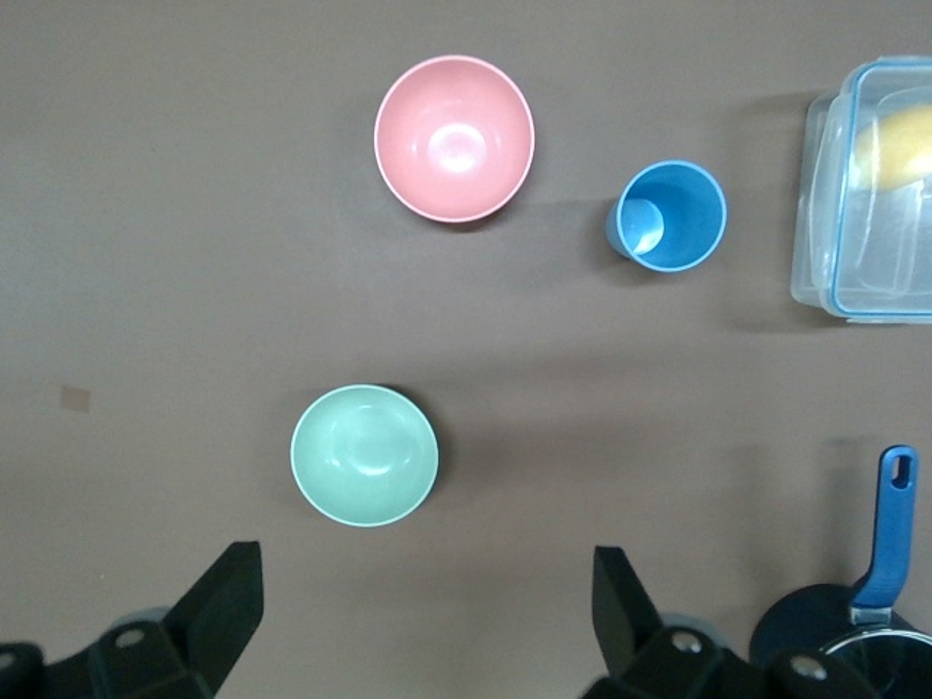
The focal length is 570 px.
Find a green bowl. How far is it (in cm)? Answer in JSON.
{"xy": [364, 444], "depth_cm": 55.6}
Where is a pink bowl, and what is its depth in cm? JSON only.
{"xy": [455, 127], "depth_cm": 50.8}
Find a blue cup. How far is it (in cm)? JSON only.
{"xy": [664, 224], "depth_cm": 52.2}
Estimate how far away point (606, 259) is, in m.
0.534
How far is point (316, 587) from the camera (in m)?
0.591
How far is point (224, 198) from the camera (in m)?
0.534
